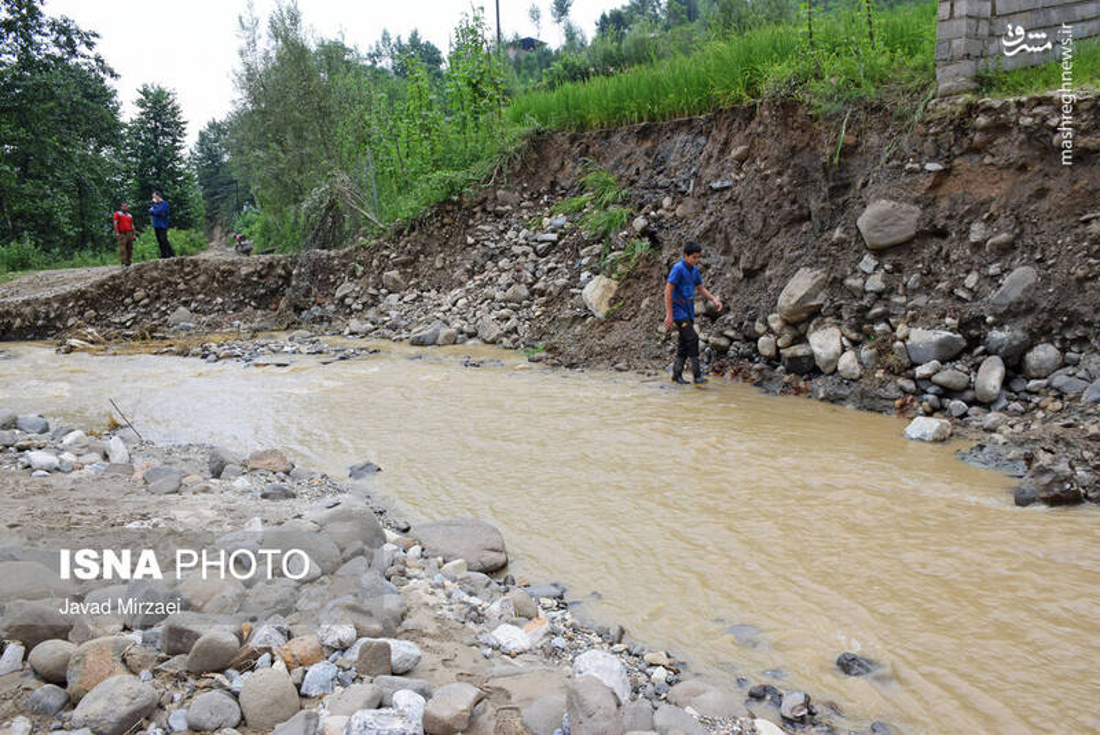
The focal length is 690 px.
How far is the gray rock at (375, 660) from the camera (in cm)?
261.1
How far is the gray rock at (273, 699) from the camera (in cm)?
234.2
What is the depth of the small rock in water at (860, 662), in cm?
304.5
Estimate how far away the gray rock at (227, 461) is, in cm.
545.3
